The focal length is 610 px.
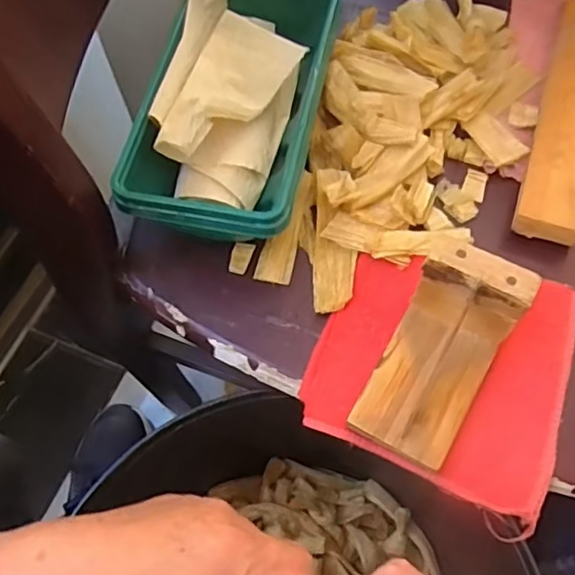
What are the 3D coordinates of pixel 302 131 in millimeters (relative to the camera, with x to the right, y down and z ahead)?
(11, -103, 403)

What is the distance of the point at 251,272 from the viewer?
0.420 m

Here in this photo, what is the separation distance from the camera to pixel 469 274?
318 millimetres

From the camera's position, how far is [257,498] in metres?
0.586

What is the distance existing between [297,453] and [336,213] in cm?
29.4

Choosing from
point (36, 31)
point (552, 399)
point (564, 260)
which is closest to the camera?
point (36, 31)

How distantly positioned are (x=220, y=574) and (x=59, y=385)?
673mm

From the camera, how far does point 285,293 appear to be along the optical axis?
1.357ft

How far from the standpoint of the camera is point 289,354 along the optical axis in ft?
1.295

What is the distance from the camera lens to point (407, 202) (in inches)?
16.49

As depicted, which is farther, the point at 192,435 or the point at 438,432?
the point at 192,435

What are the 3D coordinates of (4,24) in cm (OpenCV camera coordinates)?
(-13.6, -12.7, 30.4)

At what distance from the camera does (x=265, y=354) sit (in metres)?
0.396

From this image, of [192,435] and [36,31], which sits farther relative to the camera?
[192,435]

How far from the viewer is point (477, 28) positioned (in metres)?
0.480

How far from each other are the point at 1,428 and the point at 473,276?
0.710 metres

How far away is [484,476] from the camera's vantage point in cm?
34.7

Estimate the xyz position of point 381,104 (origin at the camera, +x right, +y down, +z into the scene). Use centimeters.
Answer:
(7.0, -13.3, 44.3)

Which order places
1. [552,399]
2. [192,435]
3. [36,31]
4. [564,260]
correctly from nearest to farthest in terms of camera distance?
1. [36,31]
2. [552,399]
3. [564,260]
4. [192,435]

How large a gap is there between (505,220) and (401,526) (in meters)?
0.305

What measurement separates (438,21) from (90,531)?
46.0 centimetres

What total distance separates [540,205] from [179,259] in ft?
0.830
